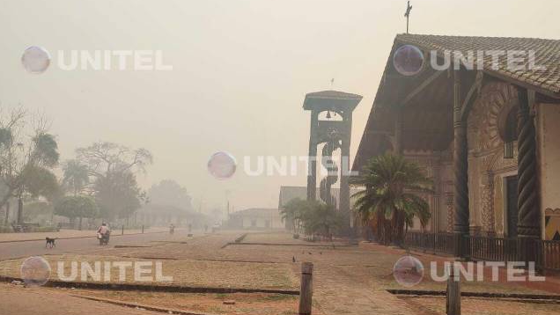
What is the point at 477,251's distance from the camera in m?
14.7

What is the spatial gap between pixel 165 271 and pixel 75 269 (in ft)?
8.51

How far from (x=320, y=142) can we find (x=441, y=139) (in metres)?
24.2

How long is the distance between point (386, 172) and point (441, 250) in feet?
15.4

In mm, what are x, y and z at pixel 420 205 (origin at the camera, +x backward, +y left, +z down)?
(-14421, -4235, 1456)

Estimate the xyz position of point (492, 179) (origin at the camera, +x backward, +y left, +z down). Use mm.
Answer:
(-18664, -8247, 847)

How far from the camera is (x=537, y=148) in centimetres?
1308

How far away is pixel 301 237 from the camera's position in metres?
49.5

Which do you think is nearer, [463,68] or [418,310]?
[418,310]

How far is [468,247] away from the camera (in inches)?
595

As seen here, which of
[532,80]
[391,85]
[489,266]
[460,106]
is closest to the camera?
[532,80]

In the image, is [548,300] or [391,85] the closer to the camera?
[548,300]

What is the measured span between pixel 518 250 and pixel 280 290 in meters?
6.60

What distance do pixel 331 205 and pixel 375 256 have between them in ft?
39.9

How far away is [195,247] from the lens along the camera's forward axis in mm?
27660

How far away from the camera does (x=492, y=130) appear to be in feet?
61.3

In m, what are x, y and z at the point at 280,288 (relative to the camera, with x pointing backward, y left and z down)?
(-10.95, -0.01, 3.05)

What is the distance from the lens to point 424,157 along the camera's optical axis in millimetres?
25124

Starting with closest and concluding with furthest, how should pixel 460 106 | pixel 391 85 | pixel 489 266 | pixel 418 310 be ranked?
pixel 418 310
pixel 489 266
pixel 460 106
pixel 391 85

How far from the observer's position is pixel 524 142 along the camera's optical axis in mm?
12996

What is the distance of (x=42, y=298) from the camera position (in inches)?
340

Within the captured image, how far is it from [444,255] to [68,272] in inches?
484

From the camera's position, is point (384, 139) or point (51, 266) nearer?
point (51, 266)
